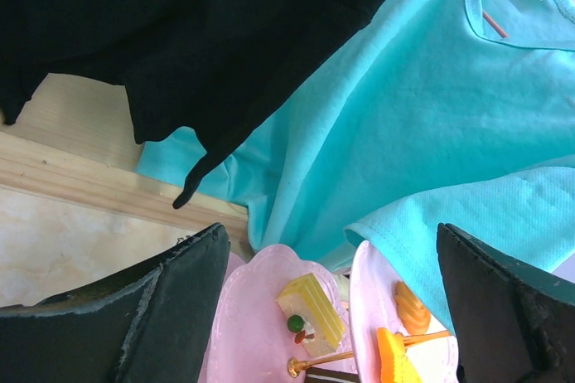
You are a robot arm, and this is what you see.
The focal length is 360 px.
Robot gripper question: is the black garment at (212, 49) more than 90 millimetres from the fingertips in a straight line?
Yes
Getting the teal fabric at (466, 128) to the black garment at (212, 49) means moving it which way on screen, right or left?
Left
Would the fingertips stop short of being level with the teal fabric at (466, 128) if the gripper moved 200 millimetres the way it points?
No
